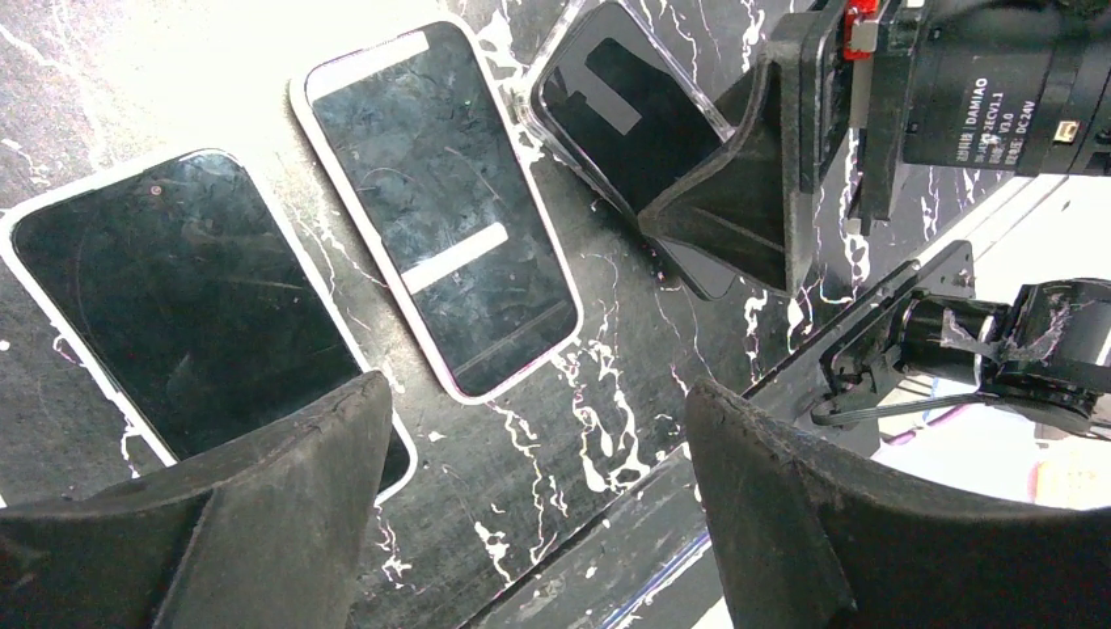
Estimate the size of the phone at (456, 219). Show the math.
Physical size ≈ 14.7 cm
Edges: (371, 48), (532, 370)
Size in pixels = √((532 - 371)² + (370 - 48)²) = 360 px
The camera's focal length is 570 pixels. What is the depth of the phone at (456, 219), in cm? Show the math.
Depth = focal length · physical size / size in pixels = 570 · 14.7 / 360 = 23.3 cm
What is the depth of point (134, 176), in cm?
17.6
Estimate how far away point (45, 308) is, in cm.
16.9
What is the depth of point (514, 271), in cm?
25.0
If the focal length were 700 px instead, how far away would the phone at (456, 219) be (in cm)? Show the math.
Depth = focal length · physical size / size in pixels = 700 · 14.7 / 360 = 28.6 cm
